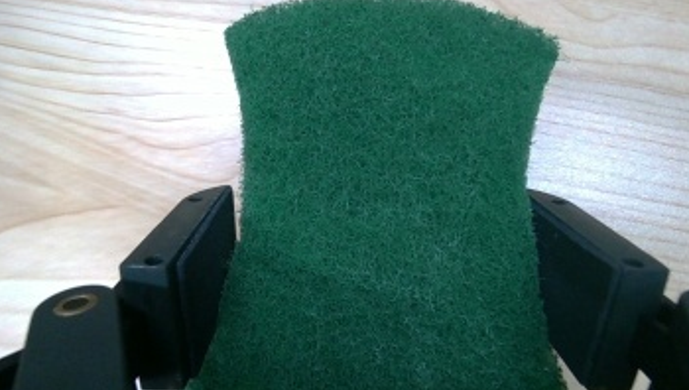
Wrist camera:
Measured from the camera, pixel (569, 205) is 0.09 m away.
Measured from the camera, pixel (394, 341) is 0.08 m away.
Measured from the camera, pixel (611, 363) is 0.07 m away.
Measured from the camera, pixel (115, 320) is 0.06 m away.
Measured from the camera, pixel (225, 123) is 0.13 m away.
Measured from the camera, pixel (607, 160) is 0.12 m away.
